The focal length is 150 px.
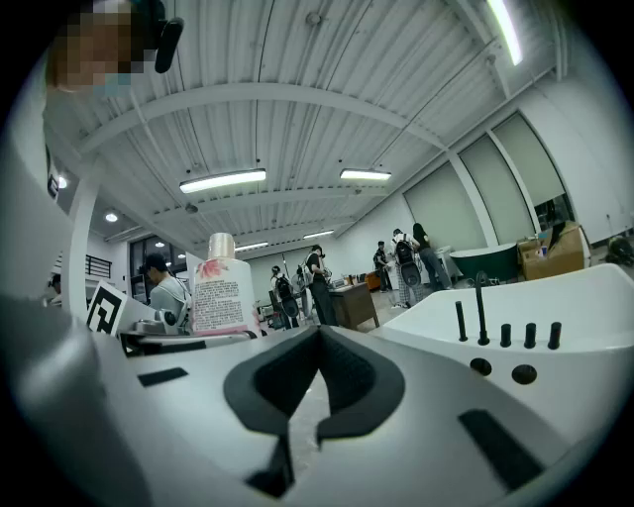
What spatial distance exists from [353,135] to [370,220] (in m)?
3.62

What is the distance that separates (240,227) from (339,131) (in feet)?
11.25

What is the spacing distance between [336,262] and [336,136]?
14.779 feet

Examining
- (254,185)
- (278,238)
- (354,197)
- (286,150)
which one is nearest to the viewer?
(286,150)

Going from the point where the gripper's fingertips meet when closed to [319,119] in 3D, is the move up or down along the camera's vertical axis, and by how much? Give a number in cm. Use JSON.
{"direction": "up", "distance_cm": 183.7}

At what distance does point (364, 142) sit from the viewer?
2179 millimetres

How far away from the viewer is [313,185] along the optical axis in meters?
3.12

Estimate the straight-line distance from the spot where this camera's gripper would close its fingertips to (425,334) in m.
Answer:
0.97

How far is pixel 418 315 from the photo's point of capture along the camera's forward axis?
3.559 ft

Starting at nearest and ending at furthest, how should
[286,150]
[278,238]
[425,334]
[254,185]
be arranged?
[425,334] → [286,150] → [254,185] → [278,238]

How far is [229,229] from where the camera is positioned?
379.3 centimetres

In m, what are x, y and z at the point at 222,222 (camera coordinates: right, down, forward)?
(-2.421, -0.775, 3.311)

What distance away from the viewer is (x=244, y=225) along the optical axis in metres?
3.87

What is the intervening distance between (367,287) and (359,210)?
374.8 centimetres

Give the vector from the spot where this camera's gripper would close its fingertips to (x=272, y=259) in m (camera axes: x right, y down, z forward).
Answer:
(-1.760, 0.200, 5.426)

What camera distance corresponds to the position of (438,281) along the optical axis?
2.74 metres

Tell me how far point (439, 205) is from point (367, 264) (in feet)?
11.20

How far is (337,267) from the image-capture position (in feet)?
19.02

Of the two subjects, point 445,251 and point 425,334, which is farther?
point 445,251

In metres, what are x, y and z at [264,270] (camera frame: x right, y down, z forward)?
(-2.078, 0.659, 5.393)

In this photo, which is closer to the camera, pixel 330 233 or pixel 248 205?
pixel 248 205

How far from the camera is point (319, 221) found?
524.5 cm

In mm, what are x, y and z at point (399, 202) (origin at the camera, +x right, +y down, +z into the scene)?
(2396, -1519, 4023)

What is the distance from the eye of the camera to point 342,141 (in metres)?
2.07

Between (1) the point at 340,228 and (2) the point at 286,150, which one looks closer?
(2) the point at 286,150

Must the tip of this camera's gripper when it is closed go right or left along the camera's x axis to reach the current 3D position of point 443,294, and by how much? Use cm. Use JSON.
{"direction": "right", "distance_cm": 119.9}

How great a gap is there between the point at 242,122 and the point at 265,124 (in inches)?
11.58
